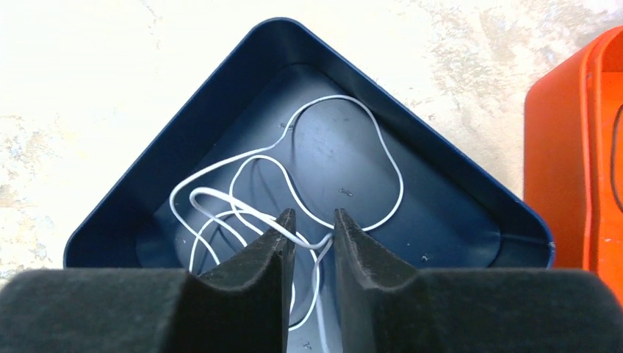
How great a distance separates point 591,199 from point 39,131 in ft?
1.18

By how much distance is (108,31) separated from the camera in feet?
0.81

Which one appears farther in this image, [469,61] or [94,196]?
[94,196]

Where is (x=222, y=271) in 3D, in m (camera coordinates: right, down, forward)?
(-0.023, 0.021, 0.076)

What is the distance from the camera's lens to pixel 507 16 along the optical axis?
0.21 m

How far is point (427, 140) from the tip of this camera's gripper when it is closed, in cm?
7.2

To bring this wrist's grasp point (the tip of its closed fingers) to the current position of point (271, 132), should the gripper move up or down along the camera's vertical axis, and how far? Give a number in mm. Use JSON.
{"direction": "up", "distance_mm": 49}

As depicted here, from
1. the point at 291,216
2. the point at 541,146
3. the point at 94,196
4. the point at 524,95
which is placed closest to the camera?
the point at 291,216

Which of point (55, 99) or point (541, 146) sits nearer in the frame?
point (541, 146)

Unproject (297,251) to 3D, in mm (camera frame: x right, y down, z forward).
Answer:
(-13, 45, 208)

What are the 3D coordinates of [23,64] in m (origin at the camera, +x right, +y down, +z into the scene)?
(-0.238, -0.095, 0.256)

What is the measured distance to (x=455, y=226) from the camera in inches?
7.71

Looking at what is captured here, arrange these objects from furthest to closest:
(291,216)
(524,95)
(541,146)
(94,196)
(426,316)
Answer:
(94,196)
(524,95)
(541,146)
(291,216)
(426,316)

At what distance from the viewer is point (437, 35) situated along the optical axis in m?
0.21

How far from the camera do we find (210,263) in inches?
8.49

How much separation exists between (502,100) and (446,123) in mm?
38

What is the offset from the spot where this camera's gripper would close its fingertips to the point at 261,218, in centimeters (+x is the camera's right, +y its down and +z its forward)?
(-3.4, 0.8, 5.2)

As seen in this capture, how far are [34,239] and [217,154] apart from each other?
0.524 feet

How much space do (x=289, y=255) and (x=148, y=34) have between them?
218 millimetres

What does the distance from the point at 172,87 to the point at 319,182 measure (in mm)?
132

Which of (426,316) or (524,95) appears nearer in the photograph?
(426,316)

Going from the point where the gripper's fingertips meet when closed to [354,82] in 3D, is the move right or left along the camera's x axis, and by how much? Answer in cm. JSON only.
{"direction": "right", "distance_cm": 2.2}

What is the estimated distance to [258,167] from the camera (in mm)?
217

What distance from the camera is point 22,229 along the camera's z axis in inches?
9.52

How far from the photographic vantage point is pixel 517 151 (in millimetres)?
197

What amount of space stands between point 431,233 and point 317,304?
0.09m

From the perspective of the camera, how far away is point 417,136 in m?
0.17
